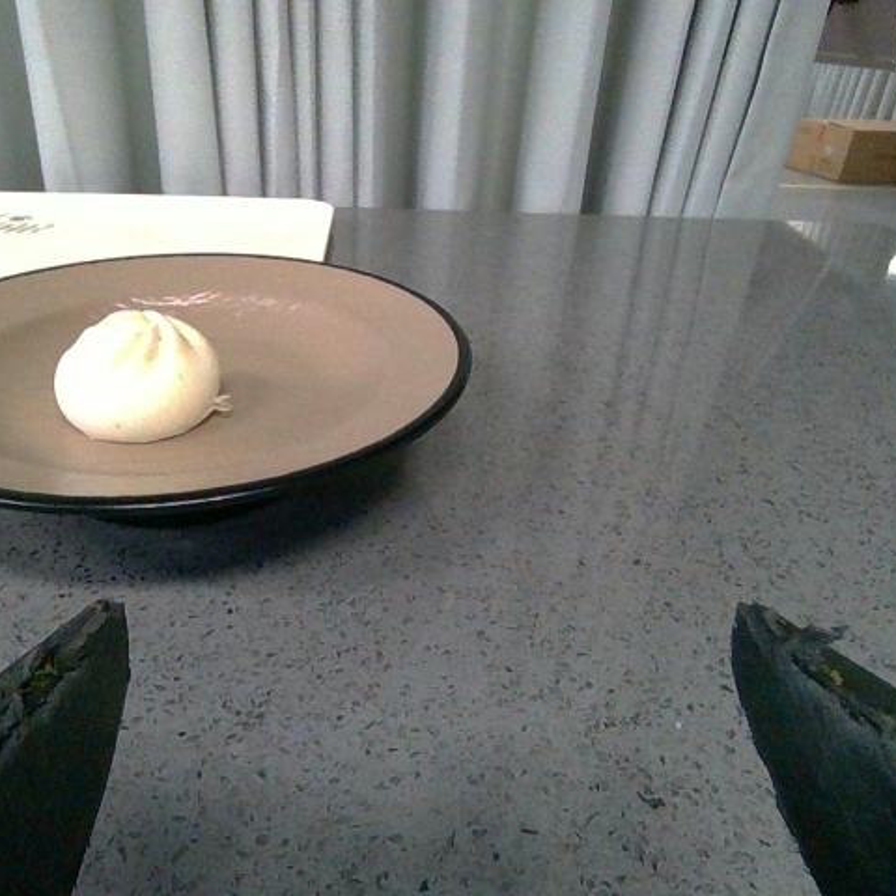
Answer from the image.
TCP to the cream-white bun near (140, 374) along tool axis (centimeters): 15
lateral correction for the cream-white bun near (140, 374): left
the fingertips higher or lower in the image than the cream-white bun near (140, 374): lower
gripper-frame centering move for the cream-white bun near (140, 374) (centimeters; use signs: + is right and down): -8, 3
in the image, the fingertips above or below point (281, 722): above
